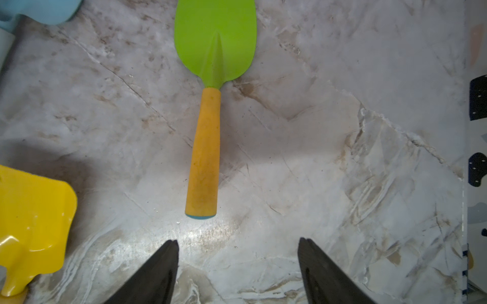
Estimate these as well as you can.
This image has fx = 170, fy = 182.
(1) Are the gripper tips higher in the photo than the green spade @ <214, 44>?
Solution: No.
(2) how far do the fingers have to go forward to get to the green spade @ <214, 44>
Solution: 0.110 m.
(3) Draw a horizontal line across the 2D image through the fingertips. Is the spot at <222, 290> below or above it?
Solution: Below.
